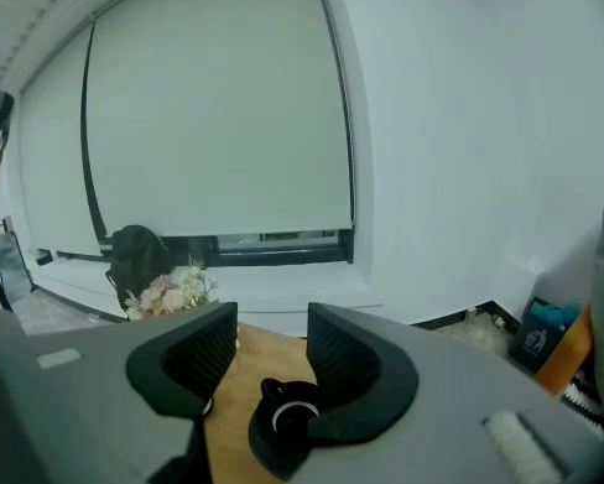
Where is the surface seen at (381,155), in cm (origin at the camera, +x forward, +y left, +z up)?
(63.5, -30.6, 31.1)

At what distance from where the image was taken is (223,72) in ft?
2.024

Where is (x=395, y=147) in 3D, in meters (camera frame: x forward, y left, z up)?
(0.627, -0.363, 0.339)

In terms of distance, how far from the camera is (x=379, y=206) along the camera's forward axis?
0.705 meters

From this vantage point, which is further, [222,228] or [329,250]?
[329,250]

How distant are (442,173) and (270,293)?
36.19 inches

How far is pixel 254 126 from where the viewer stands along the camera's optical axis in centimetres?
73.3

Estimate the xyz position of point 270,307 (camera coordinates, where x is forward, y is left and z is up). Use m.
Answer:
(0.868, 0.143, -0.313)

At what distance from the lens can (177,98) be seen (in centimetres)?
63.9

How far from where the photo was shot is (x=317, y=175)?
831 mm

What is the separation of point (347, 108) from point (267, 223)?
0.667 meters

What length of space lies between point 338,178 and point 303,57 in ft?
1.999

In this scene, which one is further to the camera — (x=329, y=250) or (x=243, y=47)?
(x=329, y=250)

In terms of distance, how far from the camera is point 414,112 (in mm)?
577

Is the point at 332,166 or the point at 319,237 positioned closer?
the point at 332,166

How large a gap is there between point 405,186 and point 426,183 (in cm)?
10.0

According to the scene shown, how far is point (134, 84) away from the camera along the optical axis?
564 millimetres

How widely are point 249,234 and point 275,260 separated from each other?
243 mm

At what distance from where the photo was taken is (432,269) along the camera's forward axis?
82.5cm

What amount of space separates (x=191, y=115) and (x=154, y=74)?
38.9 cm

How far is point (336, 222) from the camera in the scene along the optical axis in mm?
914
